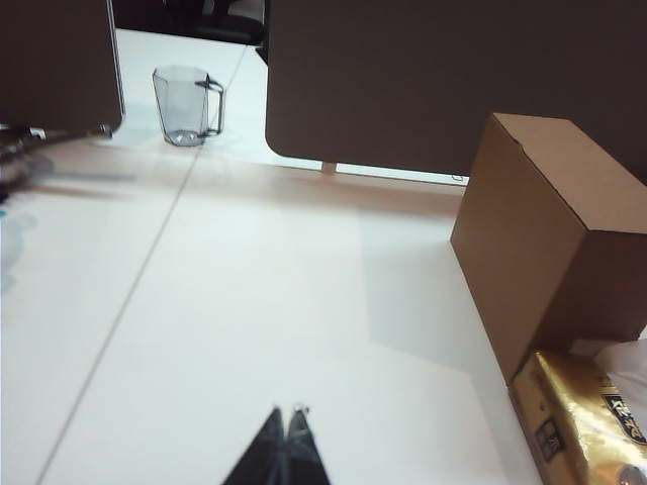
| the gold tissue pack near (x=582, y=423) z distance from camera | 326 mm. |
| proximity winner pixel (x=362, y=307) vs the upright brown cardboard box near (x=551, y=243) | The upright brown cardboard box near (x=551, y=243). |
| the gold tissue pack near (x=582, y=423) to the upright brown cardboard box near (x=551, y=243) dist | 134 mm. |
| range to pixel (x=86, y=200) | 569 mm. |
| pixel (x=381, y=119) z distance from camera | 657 mm. |
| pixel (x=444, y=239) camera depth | 608 mm. |
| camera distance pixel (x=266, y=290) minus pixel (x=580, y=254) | 148 mm. |
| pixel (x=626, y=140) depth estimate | 678 mm. |
